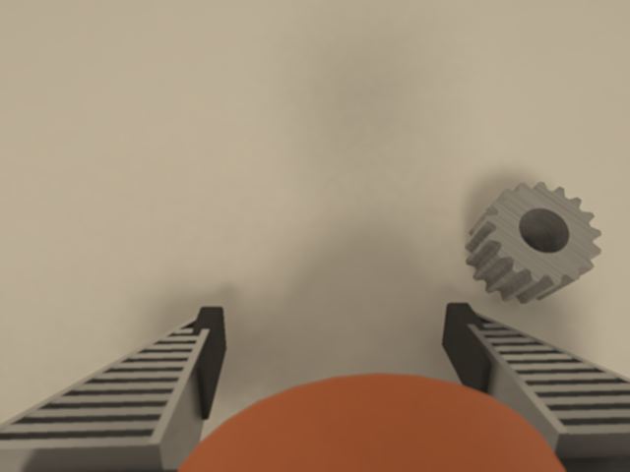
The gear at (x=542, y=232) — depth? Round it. roughly 0.14 meters
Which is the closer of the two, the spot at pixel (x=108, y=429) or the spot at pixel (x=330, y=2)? the spot at pixel (x=108, y=429)
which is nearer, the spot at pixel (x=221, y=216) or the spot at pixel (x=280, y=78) the spot at pixel (x=221, y=216)
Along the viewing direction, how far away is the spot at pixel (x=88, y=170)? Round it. roughly 0.16 meters
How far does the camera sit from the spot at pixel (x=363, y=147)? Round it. roughly 0.16 meters
